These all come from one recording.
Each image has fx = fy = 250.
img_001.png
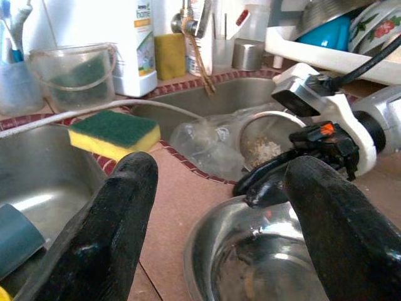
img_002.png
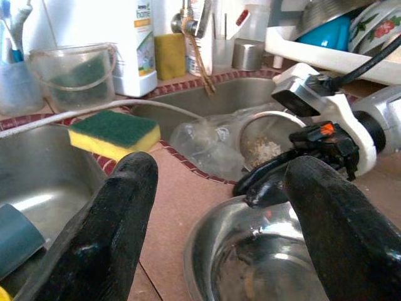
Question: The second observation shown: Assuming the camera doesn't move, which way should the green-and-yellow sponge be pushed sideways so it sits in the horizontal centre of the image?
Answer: right

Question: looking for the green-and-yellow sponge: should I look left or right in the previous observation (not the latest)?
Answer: left

